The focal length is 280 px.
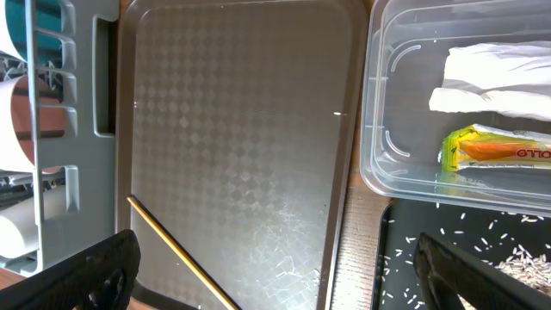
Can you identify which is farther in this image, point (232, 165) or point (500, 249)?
point (232, 165)

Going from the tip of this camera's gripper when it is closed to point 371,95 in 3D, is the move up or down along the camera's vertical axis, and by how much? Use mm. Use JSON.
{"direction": "up", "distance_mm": 91}

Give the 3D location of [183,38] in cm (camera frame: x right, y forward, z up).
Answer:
(-10.7, 33.3, 13.8)

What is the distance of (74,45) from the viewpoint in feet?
1.05

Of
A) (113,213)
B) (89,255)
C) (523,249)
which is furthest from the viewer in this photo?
(113,213)

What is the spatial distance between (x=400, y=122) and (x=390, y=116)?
1.1 centimetres

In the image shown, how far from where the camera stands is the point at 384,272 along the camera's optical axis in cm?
28.0

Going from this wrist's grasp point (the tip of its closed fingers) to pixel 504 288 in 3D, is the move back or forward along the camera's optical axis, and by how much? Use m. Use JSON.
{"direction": "back", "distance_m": 0.035}

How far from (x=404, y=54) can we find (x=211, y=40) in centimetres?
20.6

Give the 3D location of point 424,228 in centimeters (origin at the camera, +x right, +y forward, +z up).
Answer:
(14.4, 26.4, -7.1)

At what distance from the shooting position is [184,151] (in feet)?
1.15

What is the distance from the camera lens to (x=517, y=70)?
0.697 feet

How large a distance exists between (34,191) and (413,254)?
40.2 cm

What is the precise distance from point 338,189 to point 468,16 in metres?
0.19

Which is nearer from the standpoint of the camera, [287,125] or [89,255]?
[89,255]

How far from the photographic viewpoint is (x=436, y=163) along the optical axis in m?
0.25

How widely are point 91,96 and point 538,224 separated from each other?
1.590 ft

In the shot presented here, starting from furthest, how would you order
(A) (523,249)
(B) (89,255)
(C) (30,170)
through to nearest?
(C) (30,170) → (A) (523,249) → (B) (89,255)

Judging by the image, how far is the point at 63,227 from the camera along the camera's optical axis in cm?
33.1

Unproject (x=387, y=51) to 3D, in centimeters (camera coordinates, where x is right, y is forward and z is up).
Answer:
(10.6, 25.5, 9.4)

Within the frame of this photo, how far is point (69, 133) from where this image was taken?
33.0cm

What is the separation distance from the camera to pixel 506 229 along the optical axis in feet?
0.79

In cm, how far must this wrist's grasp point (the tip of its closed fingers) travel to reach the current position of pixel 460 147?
20.9

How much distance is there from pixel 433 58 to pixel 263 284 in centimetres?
29.7

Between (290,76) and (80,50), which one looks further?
(80,50)

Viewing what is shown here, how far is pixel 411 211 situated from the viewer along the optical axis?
0.27 metres

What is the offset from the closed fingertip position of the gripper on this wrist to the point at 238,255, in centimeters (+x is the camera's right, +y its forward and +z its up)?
(-4.1, 24.3, -8.8)
